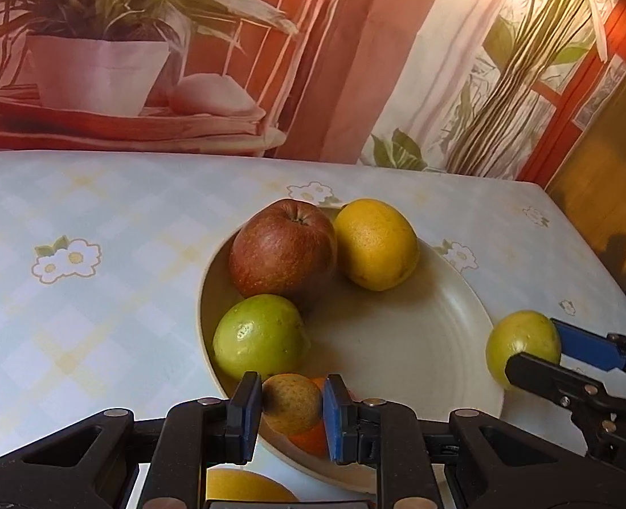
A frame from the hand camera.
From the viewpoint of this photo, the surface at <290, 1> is 35.2 cm away.
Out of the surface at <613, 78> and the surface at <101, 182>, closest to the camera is the surface at <101, 182>.
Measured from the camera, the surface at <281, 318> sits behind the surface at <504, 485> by 13.8 cm.
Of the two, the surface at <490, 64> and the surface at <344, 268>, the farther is the surface at <490, 64>.
